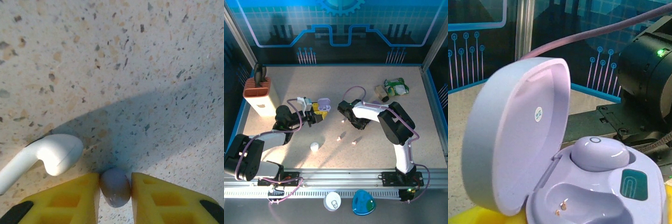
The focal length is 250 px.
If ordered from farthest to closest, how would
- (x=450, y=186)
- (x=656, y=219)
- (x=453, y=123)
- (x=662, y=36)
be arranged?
1. (x=453, y=123)
2. (x=450, y=186)
3. (x=662, y=36)
4. (x=656, y=219)

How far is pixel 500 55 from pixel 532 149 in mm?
785

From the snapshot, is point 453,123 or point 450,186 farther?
point 453,123

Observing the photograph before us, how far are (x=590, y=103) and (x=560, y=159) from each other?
621 mm

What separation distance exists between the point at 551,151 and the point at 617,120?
10.8 cm

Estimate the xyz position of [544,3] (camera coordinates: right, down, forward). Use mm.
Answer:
(-48, -350, 810)

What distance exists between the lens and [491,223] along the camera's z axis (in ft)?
0.231

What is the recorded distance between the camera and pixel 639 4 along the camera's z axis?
2.220 ft

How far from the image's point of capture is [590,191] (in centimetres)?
7.1

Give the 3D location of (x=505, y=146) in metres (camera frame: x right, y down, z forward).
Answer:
(-0.014, 0.009, 0.068)

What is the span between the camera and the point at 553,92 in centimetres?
9.6

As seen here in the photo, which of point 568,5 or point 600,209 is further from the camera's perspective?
point 568,5

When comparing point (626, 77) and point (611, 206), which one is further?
point (626, 77)

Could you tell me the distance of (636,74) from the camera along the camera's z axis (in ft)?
0.606

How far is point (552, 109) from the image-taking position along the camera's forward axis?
99mm

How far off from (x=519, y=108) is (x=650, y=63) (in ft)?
0.414

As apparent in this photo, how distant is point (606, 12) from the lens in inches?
28.62

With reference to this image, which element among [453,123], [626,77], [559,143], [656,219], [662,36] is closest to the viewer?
[656,219]

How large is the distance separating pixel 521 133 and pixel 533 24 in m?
0.836

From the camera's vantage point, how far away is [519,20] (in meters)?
0.836

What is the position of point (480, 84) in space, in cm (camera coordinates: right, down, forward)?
(-21.8, -7.8, 72.8)

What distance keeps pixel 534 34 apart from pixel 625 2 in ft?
1.074

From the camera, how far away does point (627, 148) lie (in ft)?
0.289
